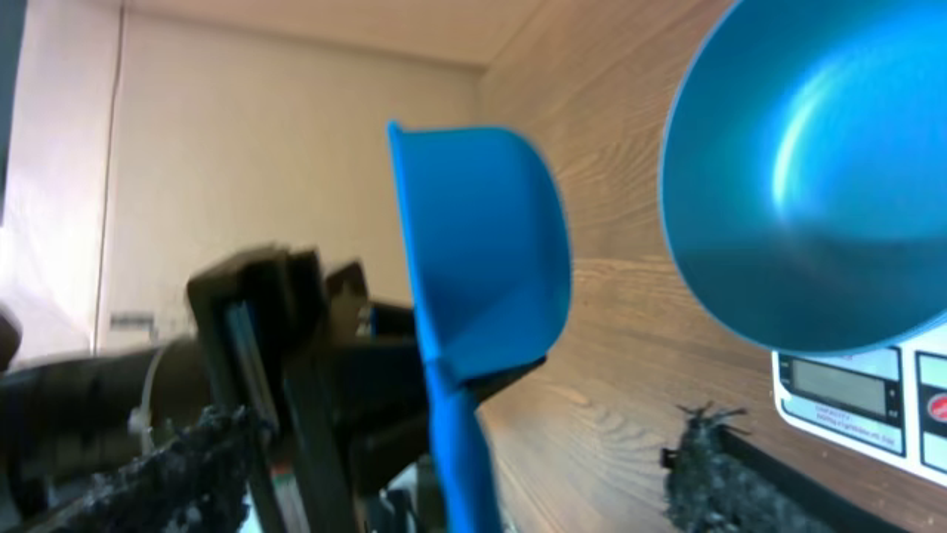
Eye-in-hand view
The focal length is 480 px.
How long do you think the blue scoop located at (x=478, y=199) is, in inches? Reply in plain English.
I make the blue scoop located at (x=478, y=199) about 2.8 inches.
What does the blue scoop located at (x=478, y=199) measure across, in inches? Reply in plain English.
roughly 1.7 inches
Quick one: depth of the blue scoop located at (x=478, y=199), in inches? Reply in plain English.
It's about 5.0 inches away.
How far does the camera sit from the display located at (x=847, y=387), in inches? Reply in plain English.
Close to 10.2 inches.
